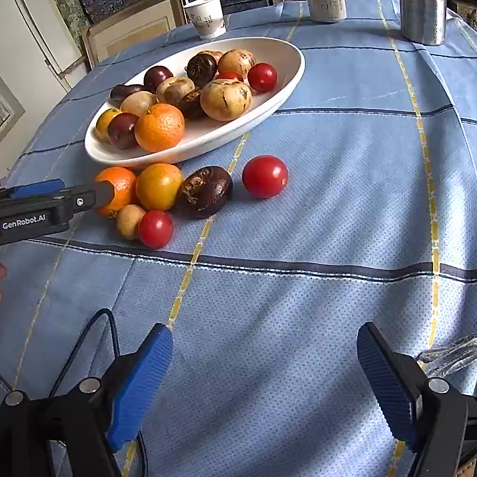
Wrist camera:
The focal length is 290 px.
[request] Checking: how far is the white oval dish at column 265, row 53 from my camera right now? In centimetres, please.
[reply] 30.1 centimetres
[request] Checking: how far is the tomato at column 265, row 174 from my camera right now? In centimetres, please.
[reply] 19.1 centimetres
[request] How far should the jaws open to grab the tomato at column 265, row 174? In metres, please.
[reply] 0.032 metres
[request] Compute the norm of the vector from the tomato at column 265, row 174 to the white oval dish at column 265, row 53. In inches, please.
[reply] 8.8 inches
